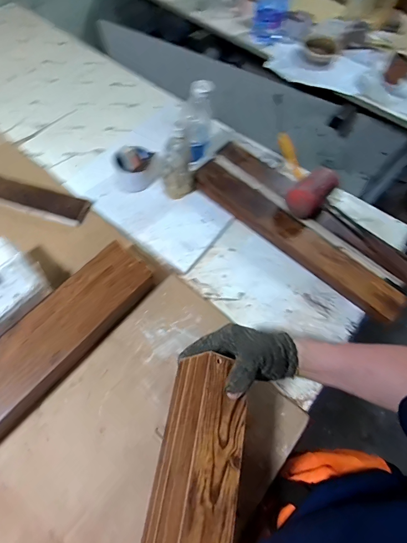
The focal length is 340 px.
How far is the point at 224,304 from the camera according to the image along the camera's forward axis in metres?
0.626

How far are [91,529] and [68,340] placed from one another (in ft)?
0.790

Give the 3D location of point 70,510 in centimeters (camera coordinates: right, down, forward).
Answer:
(-17.5, 31.2, 46.0)

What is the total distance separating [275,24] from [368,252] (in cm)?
80.3

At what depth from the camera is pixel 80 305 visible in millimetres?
514

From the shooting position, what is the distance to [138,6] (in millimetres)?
1181

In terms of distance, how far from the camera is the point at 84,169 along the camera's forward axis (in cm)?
73.4

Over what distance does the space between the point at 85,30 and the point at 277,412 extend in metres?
1.498

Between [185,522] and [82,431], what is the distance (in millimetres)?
227

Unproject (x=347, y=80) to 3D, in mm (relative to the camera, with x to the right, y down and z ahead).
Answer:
(410, -545, 967)

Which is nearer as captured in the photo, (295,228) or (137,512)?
(137,512)

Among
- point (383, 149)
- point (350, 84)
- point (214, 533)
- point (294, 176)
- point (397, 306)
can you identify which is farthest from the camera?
point (383, 149)

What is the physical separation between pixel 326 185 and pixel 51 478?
63.9cm

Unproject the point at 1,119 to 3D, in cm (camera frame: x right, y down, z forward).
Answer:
(-51.1, -38.3, 80.9)

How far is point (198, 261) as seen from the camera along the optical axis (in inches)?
25.99

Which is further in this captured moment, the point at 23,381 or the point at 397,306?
the point at 397,306

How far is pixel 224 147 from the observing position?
75.9cm

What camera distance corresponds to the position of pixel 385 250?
669 millimetres

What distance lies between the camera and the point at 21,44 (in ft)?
2.932

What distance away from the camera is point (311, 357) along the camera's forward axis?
17.93 inches

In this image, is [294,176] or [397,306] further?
[294,176]

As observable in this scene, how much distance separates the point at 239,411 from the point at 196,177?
0.467 meters

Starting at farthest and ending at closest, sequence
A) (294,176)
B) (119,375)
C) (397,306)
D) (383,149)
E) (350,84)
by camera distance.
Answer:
(383,149) → (350,84) → (294,176) → (397,306) → (119,375)
